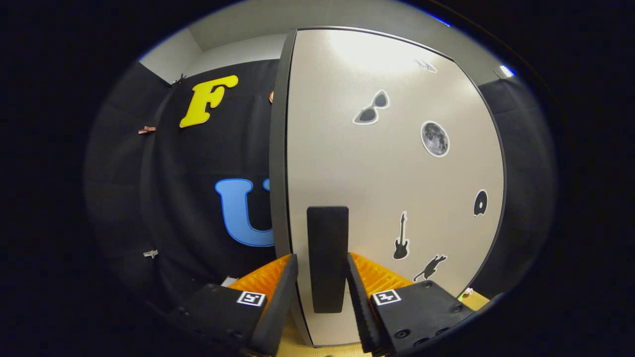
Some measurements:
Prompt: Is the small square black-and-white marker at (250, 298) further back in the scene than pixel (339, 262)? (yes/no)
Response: no

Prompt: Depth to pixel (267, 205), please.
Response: 57.6 centimeters

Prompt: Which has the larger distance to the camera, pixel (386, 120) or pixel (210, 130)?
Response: pixel (210, 130)

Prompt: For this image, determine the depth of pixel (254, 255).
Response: 56.9 centimeters

